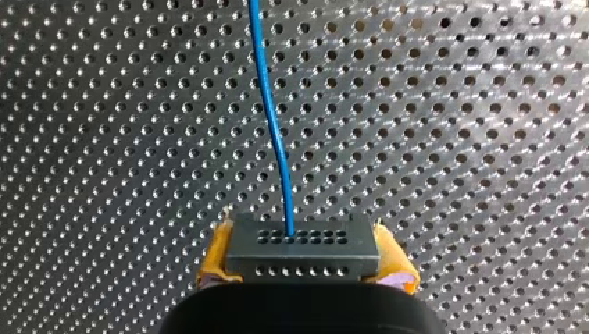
Prompt: Estimate the camera's range to the surface at (214, 191). Tell me briefly.
Response: The depth is 374 mm.

Prompt: How far away does the surface at (65, 251) sit from the point where this was shot? Tell me briefly.
Response: Maybe 429 mm.

Prompt: The surface at (445, 99) from the surface at (421, 146), distance? Tell me briefly.
Response: Roughly 40 mm.

Prompt: Who's farther from the camera here, the surface at (325, 41) or the surface at (10, 85)? Tell me briefly.
Response: The surface at (10, 85) is farther.

Prompt: Where along the depth axis is the surface at (445, 99), counting from the camera? Tell me briefly.
Response: The surface at (445, 99) sits about 313 mm away.

